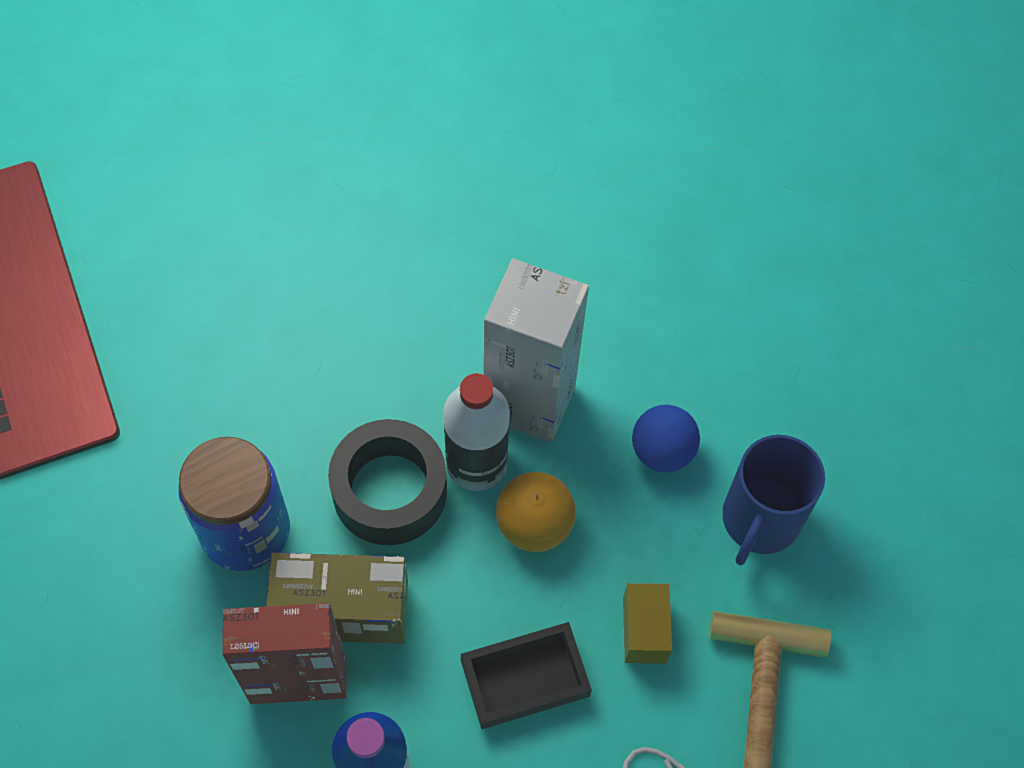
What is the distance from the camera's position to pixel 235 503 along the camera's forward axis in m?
1.345

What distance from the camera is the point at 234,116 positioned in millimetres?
1686

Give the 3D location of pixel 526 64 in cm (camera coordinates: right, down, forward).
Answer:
(1.6, -36.3, 172.5)

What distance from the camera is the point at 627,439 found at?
1.528 meters

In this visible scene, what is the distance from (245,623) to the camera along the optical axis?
1.262 m

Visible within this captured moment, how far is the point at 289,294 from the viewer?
1591 millimetres

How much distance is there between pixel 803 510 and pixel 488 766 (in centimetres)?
37.0

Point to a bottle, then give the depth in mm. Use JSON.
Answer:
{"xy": [476, 433], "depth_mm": 1386}

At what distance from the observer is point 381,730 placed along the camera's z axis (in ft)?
4.069

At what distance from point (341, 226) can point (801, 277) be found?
494 mm

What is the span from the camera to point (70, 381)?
1530mm

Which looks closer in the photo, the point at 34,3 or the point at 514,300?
the point at 514,300

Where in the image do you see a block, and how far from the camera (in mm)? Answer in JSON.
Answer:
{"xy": [647, 623], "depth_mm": 1399}

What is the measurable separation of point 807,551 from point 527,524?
0.925 feet

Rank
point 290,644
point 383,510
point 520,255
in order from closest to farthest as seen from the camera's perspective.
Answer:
1. point 290,644
2. point 383,510
3. point 520,255

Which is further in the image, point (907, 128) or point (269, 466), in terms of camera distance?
point (907, 128)

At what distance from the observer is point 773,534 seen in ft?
4.686

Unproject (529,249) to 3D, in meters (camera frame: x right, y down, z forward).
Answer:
(0.019, -0.144, 1.621)

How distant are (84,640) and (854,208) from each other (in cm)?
91.4
